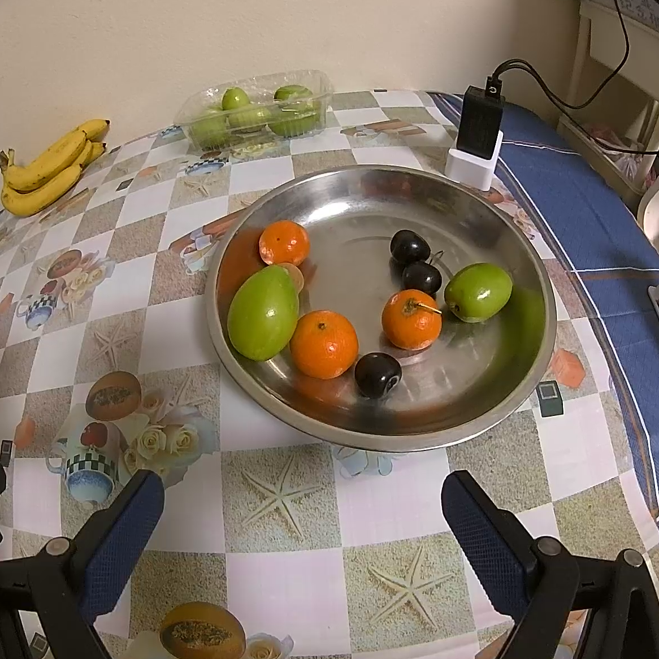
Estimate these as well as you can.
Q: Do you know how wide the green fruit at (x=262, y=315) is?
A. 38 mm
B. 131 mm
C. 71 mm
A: A.
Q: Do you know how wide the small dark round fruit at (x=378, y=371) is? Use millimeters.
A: 27 mm
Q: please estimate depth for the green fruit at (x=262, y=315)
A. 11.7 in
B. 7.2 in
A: B.
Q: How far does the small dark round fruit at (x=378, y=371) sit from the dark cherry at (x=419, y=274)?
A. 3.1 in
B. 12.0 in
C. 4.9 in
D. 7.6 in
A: A.
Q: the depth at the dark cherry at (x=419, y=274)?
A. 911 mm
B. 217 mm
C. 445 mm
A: B.
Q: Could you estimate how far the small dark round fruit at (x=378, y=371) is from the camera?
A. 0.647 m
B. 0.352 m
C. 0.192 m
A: C.
